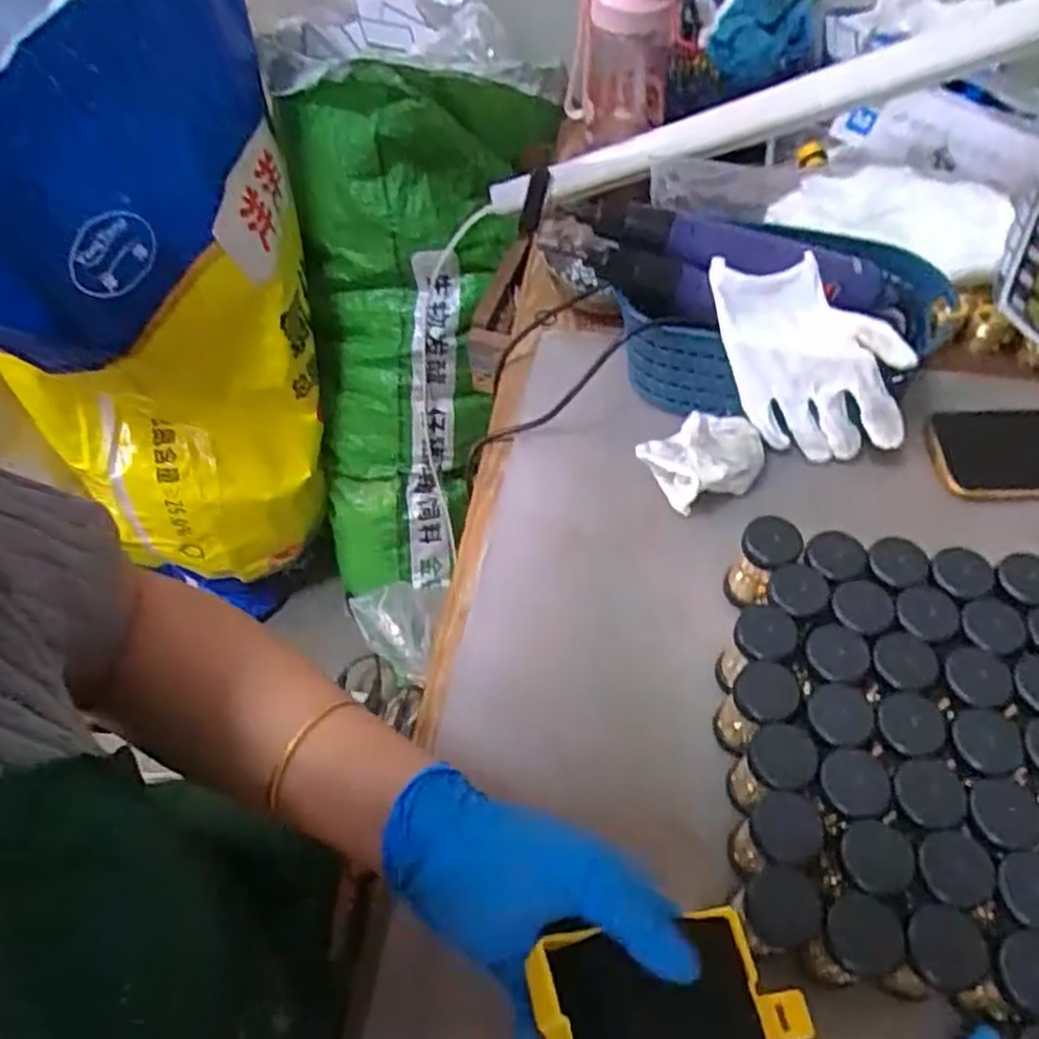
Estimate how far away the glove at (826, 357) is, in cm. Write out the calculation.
Edges: (810, 251), (810, 461)
True size ≈ 14.8 cm
Apparent size = 461 − 251 = 210 px
Focal length ≈ 790 px
Distance = focal length × true size / apparent size = 790 × 14.8 / 210 = 55.7 cm
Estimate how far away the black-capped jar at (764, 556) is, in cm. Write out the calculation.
Edges: (780, 516), (741, 607)
True size ≈ 6.2 cm
Apparent size = √((780 − 741)² + (607 − 516)²) = 99 px
Distance = focal length × true size / apparent size = 790 × 6.2 / 99 = 49.5 cm
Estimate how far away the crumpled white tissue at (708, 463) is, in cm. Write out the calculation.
Edges: (659, 488), (757, 431)
True size ≈ 8.0 cm
Apparent size = √((757 − 659)² + (488 − 431)²) = 113 px
Distance = focal length × true size / apparent size = 790 × 8.0 / 113 = 55.9 cm
